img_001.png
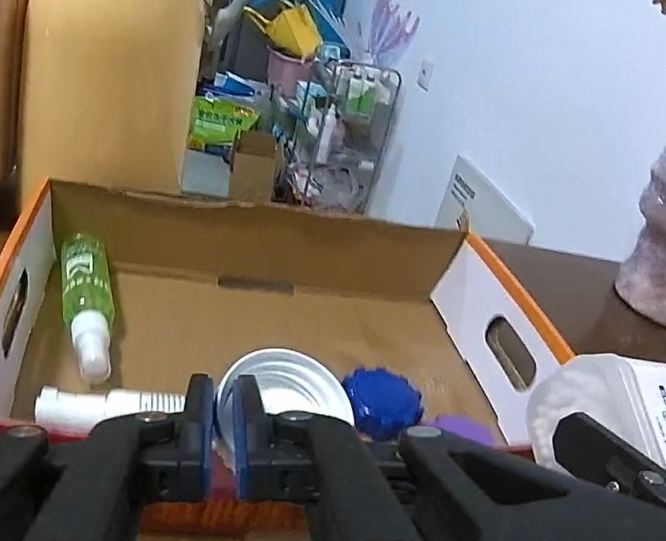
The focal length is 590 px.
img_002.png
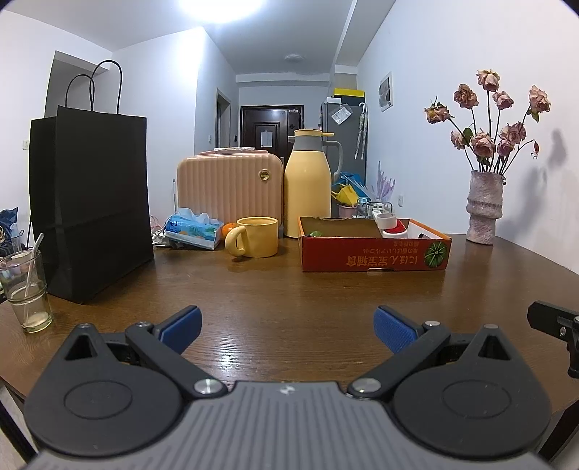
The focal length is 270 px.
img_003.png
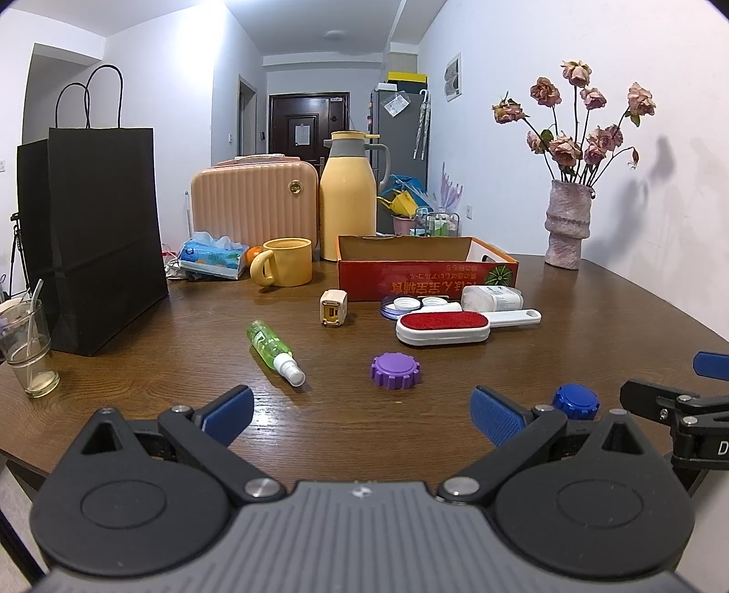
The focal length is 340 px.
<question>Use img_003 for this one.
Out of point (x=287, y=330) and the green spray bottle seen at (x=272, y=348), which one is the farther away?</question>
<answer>point (x=287, y=330)</answer>
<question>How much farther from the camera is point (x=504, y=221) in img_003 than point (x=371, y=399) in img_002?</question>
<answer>160.1 centimetres</answer>
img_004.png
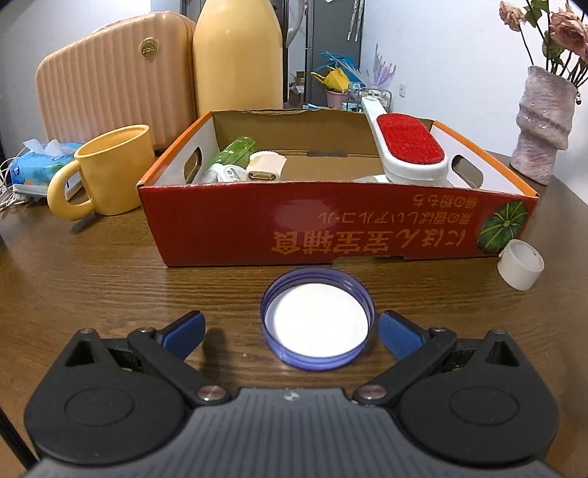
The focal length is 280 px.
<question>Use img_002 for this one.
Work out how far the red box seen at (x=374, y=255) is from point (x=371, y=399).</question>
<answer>around 48.0 centimetres</answer>
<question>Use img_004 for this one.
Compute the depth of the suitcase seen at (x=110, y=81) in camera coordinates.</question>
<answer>around 29.1 centimetres</answer>
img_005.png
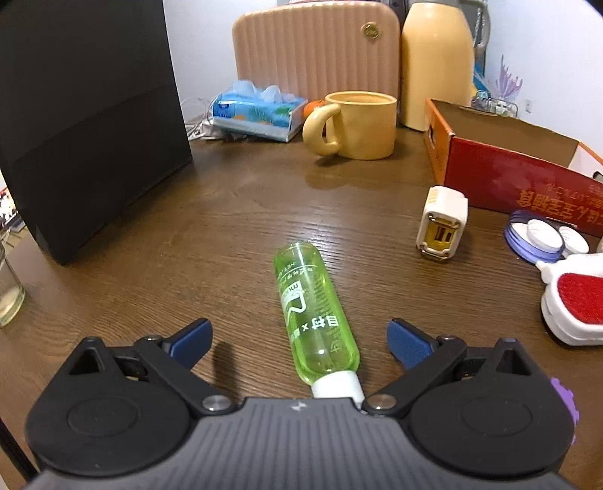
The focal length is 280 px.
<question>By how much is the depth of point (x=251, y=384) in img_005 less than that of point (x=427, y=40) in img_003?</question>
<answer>255.7 centimetres</answer>
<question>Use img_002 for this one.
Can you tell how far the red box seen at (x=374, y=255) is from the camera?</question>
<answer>around 51.2 centimetres</answer>
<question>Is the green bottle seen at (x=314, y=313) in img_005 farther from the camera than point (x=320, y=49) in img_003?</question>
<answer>no</answer>
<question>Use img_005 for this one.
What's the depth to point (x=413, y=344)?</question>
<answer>around 10.9 centimetres</answer>
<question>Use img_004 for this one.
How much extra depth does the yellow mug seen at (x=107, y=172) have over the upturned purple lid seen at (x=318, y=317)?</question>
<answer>around 6.3 centimetres</answer>
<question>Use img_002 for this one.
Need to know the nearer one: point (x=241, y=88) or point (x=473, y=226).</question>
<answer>point (x=473, y=226)</answer>
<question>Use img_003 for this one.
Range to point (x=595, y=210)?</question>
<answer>around 90.5 centimetres</answer>
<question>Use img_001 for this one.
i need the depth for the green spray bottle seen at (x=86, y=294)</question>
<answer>around 33.2 centimetres</answer>
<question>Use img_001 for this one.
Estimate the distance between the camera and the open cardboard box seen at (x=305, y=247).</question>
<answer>around 43.8 centimetres</answer>
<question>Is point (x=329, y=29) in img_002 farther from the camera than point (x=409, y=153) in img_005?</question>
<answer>yes</answer>
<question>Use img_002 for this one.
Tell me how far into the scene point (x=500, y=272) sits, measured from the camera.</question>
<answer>around 49.5 centimetres</answer>
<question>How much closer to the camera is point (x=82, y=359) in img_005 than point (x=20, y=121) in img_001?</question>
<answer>31.8 centimetres</answer>
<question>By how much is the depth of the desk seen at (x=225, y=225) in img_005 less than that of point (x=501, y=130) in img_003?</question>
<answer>130.6 centimetres</answer>
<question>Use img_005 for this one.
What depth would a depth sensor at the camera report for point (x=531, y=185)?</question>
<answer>around 20.7 centimetres</answer>
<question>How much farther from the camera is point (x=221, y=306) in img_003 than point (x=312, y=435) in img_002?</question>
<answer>50.5 centimetres</answer>
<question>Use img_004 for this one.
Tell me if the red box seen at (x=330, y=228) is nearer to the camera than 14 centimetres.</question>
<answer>no</answer>
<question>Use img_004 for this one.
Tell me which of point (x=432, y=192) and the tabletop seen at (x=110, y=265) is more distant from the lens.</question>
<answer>the tabletop seen at (x=110, y=265)</answer>
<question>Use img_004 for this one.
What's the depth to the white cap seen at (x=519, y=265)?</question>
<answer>around 17.3 centimetres</answer>
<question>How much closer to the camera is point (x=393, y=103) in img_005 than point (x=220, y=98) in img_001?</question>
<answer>240.0 centimetres</answer>
